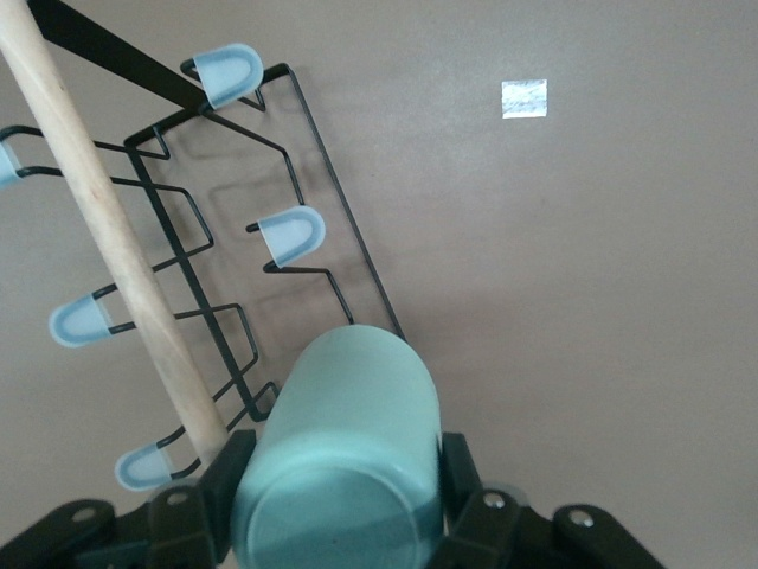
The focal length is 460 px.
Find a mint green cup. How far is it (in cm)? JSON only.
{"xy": [338, 492], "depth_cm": 11.2}
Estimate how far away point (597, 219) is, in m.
0.32
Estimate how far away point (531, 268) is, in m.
0.33
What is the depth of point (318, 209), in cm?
33.3
